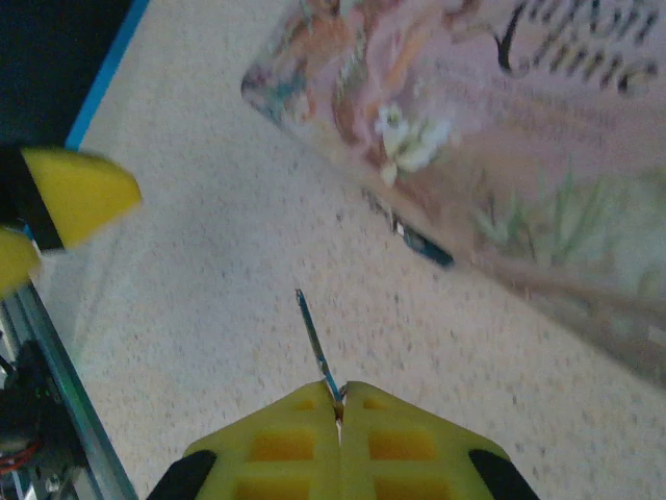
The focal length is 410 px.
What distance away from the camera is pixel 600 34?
0.430 feet

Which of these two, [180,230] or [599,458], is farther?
[180,230]

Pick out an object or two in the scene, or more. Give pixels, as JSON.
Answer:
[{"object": "key", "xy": [316, 350]}, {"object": "padlock", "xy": [421, 242]}]

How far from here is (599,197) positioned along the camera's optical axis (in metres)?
0.120

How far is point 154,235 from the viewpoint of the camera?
402 millimetres

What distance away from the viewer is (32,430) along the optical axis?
407mm

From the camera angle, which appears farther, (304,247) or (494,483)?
(304,247)

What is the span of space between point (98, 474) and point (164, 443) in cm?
9.9

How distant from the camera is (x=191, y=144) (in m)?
0.402

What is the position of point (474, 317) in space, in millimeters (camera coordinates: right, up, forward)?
(74, -34, 217)

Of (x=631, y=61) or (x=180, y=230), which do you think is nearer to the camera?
(x=631, y=61)

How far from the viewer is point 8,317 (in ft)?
1.799

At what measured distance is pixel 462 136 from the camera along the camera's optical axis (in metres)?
0.150

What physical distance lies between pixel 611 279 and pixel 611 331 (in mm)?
15

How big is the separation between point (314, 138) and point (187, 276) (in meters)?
0.218

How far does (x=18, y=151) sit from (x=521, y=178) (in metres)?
0.242

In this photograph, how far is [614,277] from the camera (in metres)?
0.114

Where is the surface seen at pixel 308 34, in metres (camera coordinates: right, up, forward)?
(-0.013, 0.114, 0.210)
